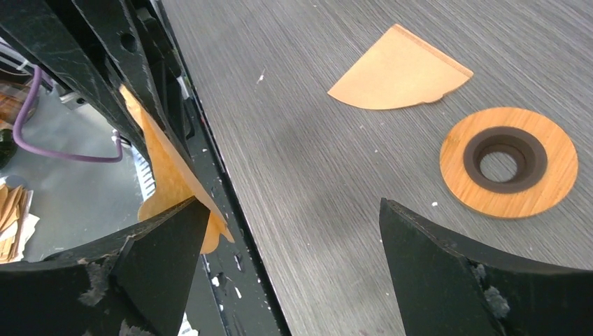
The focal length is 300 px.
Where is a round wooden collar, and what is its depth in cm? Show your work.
Pixel: (511, 131)
Endpoints: (509, 107), (509, 218)
Span in the image = 218 - 107 = 111 px
Actual span: about 9.9 cm
Depth = focal length * actual span / span in the image = 300 * 9.9 / 111 = 26.8 cm
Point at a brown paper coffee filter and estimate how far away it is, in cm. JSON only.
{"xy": [402, 76], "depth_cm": 34.0}
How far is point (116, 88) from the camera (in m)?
0.157
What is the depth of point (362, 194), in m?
0.322
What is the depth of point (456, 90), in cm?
31.4
